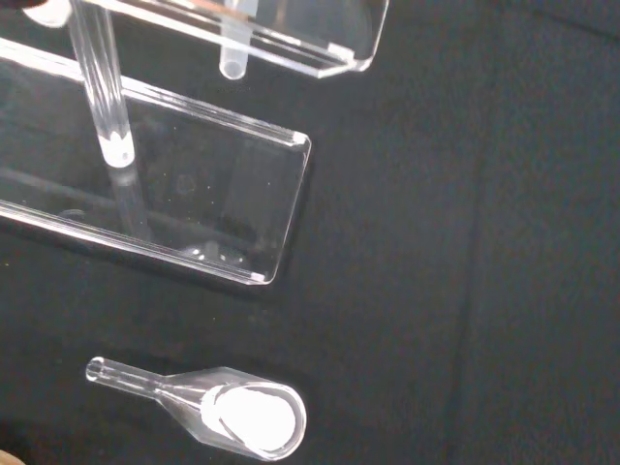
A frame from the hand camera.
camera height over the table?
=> The camera is at 30.8 cm.
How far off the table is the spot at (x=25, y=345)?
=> It's 0.0 cm up.
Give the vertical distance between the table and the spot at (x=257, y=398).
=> It's 1.5 cm up.
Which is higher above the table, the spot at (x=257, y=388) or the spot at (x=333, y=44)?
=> The spot at (x=333, y=44) is higher.
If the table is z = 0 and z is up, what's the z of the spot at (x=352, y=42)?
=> It's 18.4 cm up.
